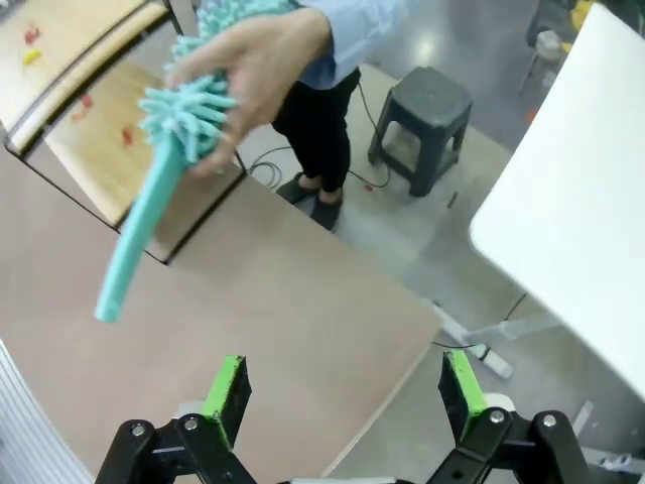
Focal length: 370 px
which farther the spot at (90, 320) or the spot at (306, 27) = the spot at (90, 320)
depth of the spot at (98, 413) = 19.2 in
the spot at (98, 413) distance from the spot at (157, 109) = 20.4 in
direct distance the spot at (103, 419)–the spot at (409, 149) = 56.3 in
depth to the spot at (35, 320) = 21.3 in
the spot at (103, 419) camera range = 19.0 in
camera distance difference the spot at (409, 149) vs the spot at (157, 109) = 48.5 in
